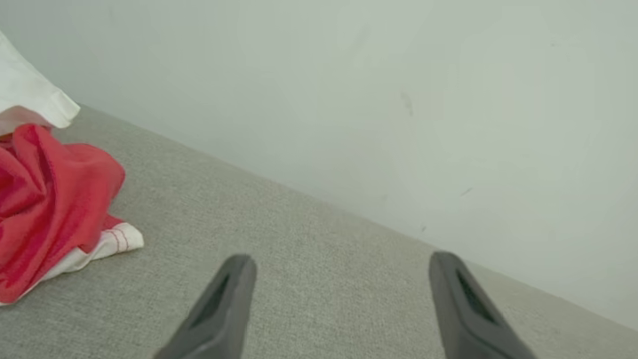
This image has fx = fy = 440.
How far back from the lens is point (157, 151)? 14.7 in
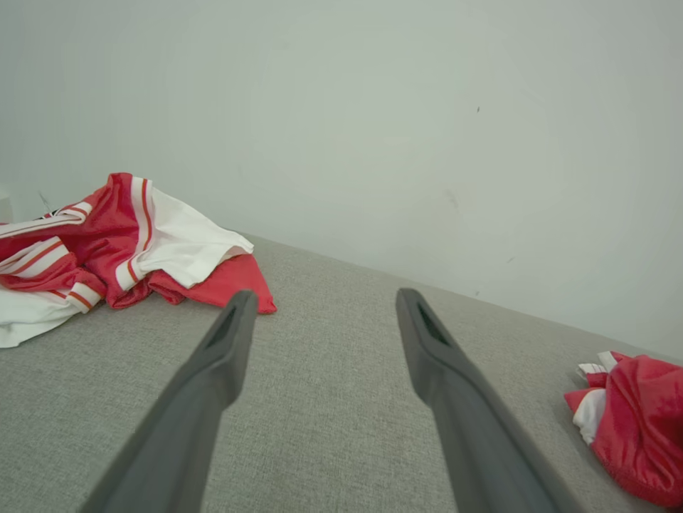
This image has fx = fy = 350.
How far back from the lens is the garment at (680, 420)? 9.0 in
